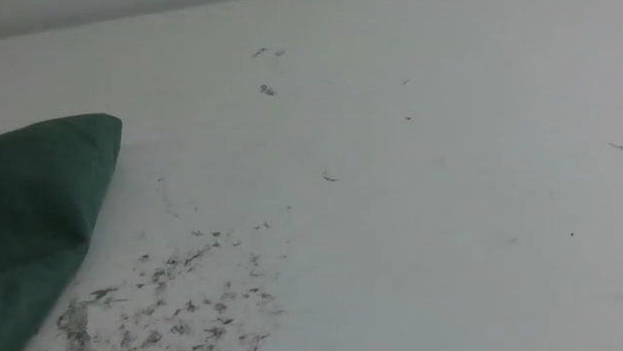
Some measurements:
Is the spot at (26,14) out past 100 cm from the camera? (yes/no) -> no
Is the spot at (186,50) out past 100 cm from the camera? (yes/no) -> no
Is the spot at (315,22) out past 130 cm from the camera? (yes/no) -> no
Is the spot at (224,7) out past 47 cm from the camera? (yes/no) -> yes
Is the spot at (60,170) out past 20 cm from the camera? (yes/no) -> yes
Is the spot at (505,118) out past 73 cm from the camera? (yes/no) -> no
